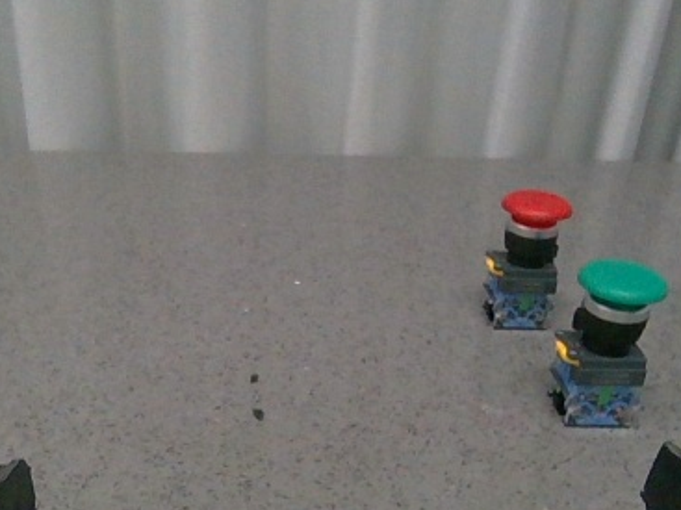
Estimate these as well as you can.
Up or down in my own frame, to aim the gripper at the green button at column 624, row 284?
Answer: down
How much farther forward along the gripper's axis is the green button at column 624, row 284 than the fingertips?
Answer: 21.2 cm
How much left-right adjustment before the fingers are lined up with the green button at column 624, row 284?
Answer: right 15.2 cm
